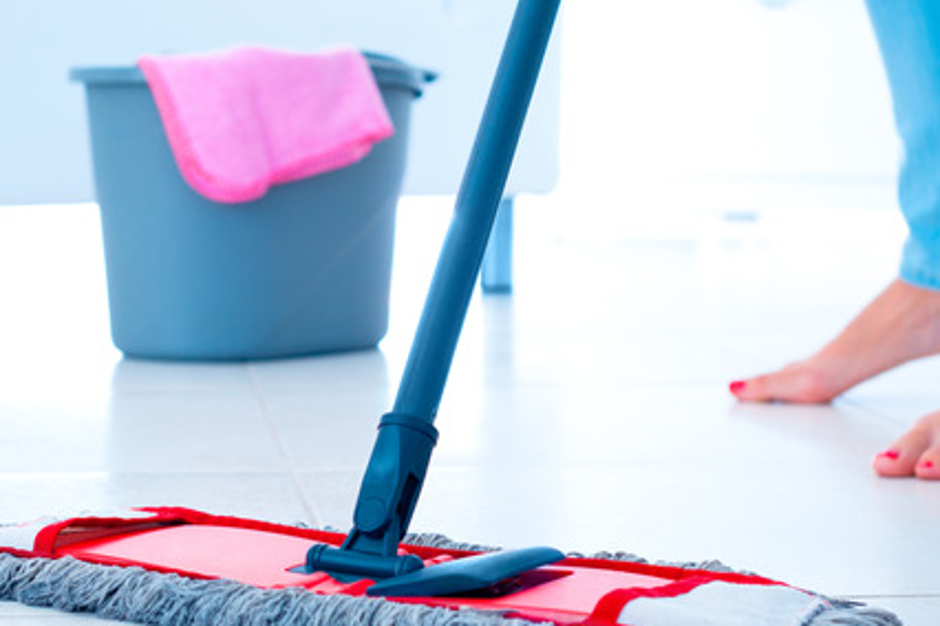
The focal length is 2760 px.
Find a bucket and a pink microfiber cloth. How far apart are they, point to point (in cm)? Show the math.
Bucket: pixel (243, 247), depth: about 240.3 cm
Pink microfiber cloth: pixel (265, 115), depth: about 236.6 cm
Difference in the image plane: about 11.3 cm
Depth difference = 240.3 - 236.6 = 3.7 cm
Straight-line distance = sqrt(difference in the image plane^2 + depth difference^2) = sqrt(11.3^2 + 3.7^2) = 11.9 cm
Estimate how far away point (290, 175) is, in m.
2.375
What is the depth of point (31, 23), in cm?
278.7
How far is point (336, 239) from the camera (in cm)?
245.5
